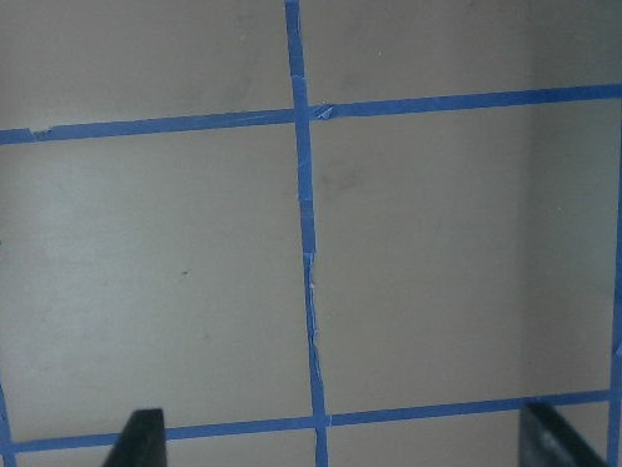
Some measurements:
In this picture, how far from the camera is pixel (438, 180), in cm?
It's 42.6 cm away.

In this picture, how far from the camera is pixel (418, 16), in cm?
It's 39.6 cm away.

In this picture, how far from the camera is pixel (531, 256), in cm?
It's 44.5 cm away.

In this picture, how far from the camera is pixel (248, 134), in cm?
It's 40.9 cm away.

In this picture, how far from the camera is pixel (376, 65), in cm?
It's 40.2 cm away.

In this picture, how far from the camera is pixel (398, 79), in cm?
It's 40.6 cm away.

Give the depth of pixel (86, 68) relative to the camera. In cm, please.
Looks like 39.1 cm.

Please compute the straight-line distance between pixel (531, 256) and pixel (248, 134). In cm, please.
About 23.2 cm apart.

